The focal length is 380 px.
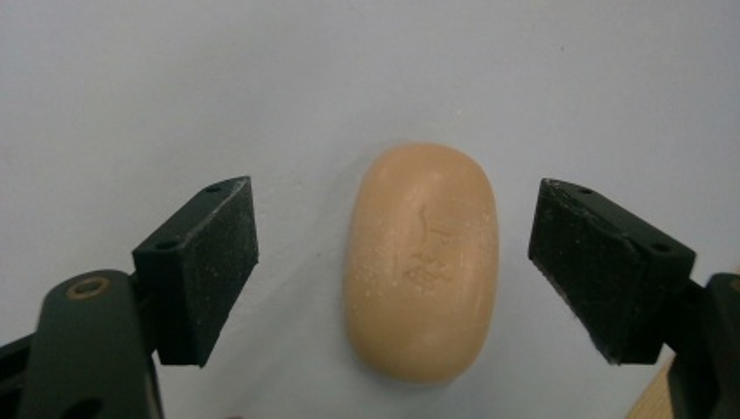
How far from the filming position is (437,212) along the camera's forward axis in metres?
0.141

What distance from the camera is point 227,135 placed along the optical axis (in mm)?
167

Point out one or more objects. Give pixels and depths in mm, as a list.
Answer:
- peach-coloured oval soap bar (423, 262): 136 mm

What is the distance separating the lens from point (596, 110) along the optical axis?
0.188m

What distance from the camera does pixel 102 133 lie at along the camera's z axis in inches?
6.39

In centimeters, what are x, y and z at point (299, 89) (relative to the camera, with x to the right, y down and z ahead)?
(-3.2, -5.5, 17.6)

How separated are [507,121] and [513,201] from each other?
0.040 meters

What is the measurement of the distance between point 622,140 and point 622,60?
1.84 inches

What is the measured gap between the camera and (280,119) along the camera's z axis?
171mm

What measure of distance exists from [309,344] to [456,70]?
0.471ft

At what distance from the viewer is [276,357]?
14.6 cm

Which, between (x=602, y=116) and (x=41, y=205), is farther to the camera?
(x=602, y=116)

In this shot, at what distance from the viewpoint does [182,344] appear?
74 millimetres

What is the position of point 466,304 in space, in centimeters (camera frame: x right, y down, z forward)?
(3.5, 3.4, 13.4)

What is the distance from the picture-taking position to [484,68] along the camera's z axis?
0.188 metres

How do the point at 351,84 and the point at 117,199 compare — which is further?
the point at 351,84

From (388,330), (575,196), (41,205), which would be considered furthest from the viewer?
(41,205)

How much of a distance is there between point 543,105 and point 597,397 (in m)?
0.132
